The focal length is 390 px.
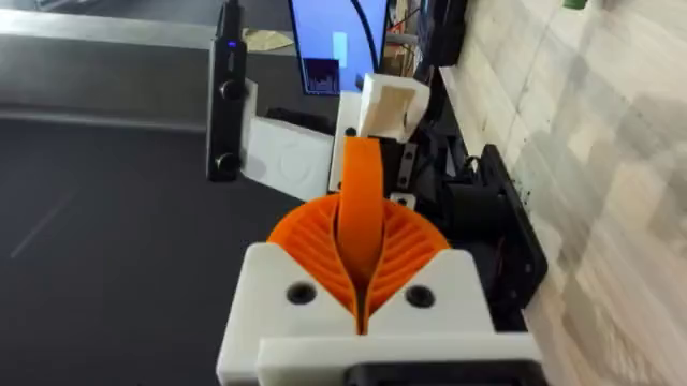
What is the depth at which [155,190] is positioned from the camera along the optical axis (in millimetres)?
2962

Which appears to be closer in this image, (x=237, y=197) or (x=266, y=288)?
(x=266, y=288)

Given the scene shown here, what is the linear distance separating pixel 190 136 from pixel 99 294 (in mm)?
1556

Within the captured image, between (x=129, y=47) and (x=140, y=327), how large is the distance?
2.153 meters

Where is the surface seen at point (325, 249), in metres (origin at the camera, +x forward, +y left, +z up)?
(0.161, 0.009, -0.025)

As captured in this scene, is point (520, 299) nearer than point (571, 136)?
No

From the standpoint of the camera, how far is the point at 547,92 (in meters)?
0.370

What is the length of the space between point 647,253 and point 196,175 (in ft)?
10.469

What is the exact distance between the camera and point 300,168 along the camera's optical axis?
1.054ft

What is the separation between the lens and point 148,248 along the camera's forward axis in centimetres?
257.8

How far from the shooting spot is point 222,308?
2.316m

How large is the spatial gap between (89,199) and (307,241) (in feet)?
10.720

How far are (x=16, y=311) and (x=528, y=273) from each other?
2.829 metres

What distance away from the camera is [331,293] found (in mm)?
141

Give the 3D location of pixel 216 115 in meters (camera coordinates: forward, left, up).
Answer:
(0.334, 0.112, 0.061)

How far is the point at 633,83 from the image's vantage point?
0.854 ft

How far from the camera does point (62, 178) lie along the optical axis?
2982mm

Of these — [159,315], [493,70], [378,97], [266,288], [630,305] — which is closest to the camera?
[266,288]

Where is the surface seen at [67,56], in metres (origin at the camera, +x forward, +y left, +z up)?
(3.160, 2.265, 1.059)

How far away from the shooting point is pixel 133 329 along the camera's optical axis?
2173mm

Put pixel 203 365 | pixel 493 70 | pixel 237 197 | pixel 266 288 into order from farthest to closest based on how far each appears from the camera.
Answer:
1. pixel 237 197
2. pixel 203 365
3. pixel 493 70
4. pixel 266 288

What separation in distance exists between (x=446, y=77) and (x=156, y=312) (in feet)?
7.155

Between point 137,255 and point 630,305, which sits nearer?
point 630,305
